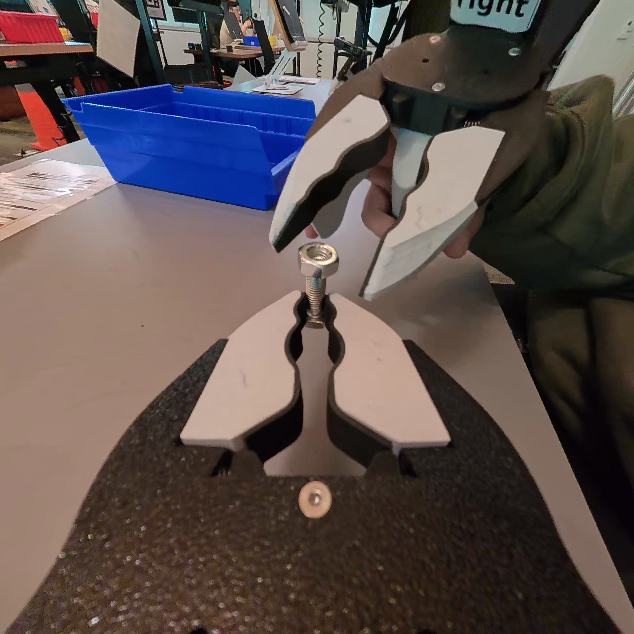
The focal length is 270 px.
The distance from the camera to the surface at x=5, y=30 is 132 centimetres.
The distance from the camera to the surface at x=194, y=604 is 4 centimetres.
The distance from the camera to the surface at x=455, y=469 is 6 centimetres.
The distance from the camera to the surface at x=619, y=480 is 18 centimetres.
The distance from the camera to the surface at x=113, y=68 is 253 centimetres.
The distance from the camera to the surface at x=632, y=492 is 17 centimetres.
